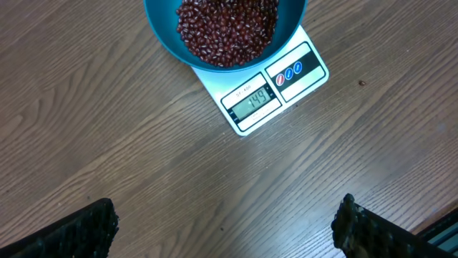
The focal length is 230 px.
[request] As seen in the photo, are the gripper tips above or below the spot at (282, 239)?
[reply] In the photo, the gripper tips are above the spot at (282, 239).
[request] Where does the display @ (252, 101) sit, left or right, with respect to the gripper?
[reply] I'd say right.
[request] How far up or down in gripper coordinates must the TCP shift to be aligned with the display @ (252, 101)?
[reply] You'd move 0.035 meters down.
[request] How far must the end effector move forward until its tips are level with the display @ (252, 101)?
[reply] Around 0.236 meters to go.
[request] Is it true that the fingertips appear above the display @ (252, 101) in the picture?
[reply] No.
